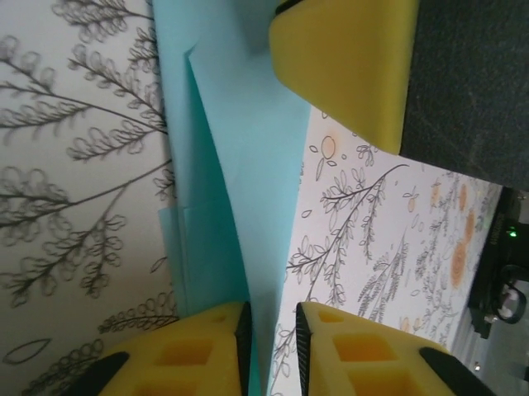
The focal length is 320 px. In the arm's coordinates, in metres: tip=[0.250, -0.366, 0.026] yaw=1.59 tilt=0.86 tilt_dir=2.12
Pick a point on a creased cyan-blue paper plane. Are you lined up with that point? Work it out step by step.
Creased cyan-blue paper plane: at (216, 37)
Spot straight below the gripper: (253, 307)
Gap right in the picture ≈ -0.013 m
Gap up in the picture ≈ 0.078 m
Picture right, in the arm's axes = (cos(yaw), sin(yaw)) = (cos(1.59), sin(1.59)) = (-0.019, 1.000)
Picture up, in the arm's axes = (-sin(yaw), cos(yaw)) = (-1.000, -0.019)
Move = gap right × picture right + gap up × picture up = -0.013 × (-0.019, 1.000) + 0.078 × (-1.000, -0.019) = (-0.078, -0.014) m
New position = tip + move = (0.250, -0.366) + (-0.078, -0.014) = (0.172, -0.380) m
Length of the move = √((-0.078)² + (-0.014)²) = 0.079 m
Lined up (within 0.02 m)? 0.079 ≥ 0.02, so no
